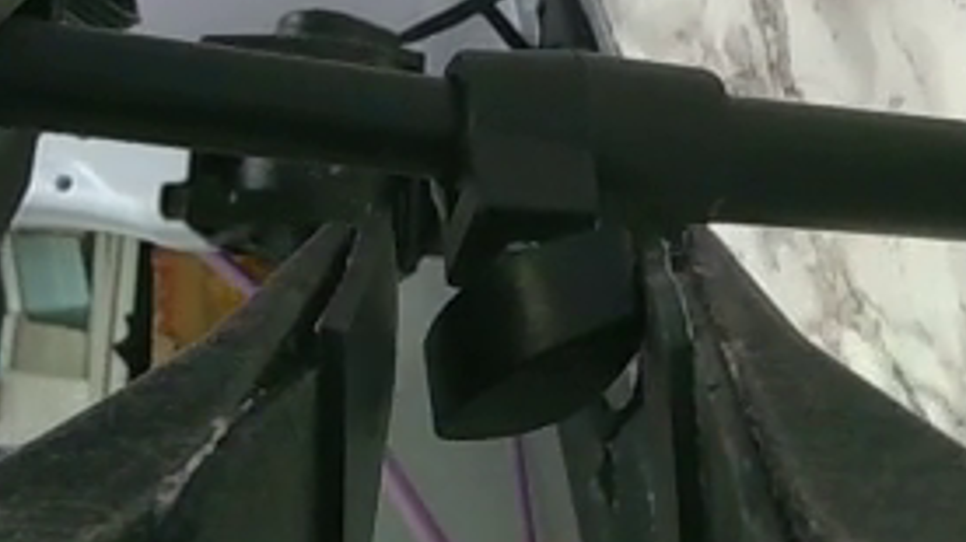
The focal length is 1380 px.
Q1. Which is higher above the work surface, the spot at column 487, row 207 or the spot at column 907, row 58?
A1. It's the spot at column 487, row 207.

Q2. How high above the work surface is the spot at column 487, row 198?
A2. Its height is 14.8 centimeters.

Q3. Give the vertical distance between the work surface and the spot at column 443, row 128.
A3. It's 15.0 centimeters up.

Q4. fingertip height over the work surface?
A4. The drop is 14.1 centimeters.

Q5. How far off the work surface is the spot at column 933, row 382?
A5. It's 0.0 centimeters up.

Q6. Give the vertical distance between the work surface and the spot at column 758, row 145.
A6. Its height is 11.5 centimeters.

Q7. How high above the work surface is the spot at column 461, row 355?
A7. Its height is 14.9 centimeters.

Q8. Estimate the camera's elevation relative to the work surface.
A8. It's 18.8 centimeters up.

